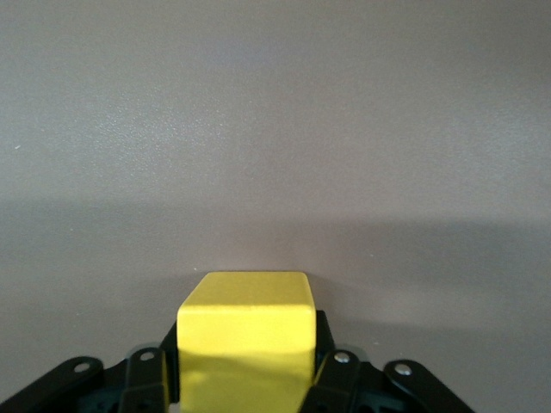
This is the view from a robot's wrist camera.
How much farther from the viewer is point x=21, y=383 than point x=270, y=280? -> 2.6 cm.
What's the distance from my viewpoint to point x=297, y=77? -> 15.6 cm.
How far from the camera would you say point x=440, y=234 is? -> 15.6 cm.
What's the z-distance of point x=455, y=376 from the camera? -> 15.9 cm.
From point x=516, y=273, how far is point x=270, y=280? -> 11.5 cm.
